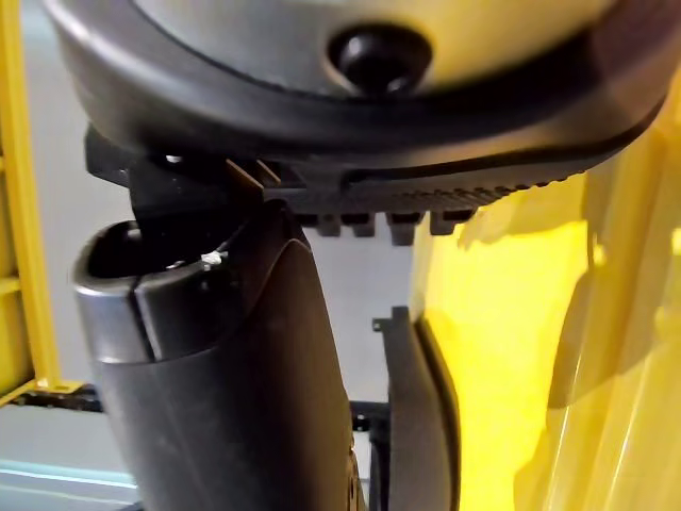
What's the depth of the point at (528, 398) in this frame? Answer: The depth is 14.2 centimetres.
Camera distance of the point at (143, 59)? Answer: Estimated at 5.1 centimetres.
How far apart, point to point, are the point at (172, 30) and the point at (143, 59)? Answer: Best guess: 0.7 centimetres.
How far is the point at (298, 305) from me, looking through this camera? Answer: Somewhere near 6.5 centimetres.
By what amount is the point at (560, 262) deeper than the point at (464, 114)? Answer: Just about 6.9 centimetres.
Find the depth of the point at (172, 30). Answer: About 4.9 centimetres.
